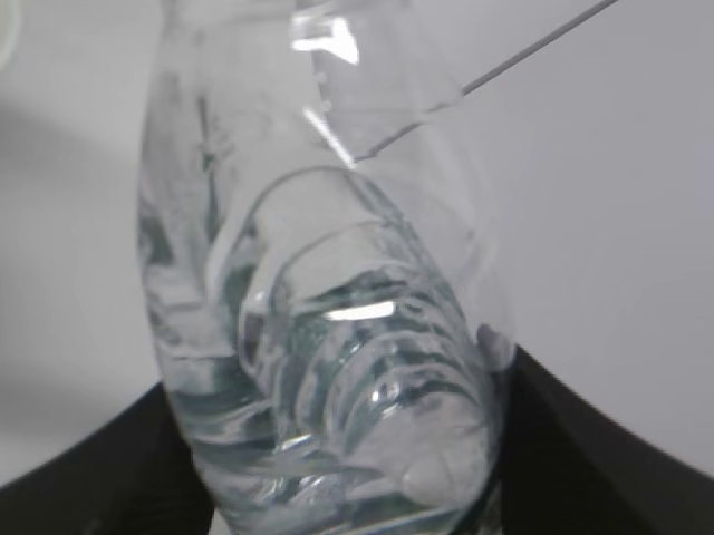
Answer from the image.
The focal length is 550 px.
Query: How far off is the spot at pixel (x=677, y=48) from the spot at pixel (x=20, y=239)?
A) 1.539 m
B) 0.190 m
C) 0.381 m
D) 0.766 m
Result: C
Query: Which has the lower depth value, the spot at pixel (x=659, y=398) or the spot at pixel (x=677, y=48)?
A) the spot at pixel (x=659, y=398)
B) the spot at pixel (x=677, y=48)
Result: A
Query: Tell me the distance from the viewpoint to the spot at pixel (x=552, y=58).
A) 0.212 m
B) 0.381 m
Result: B
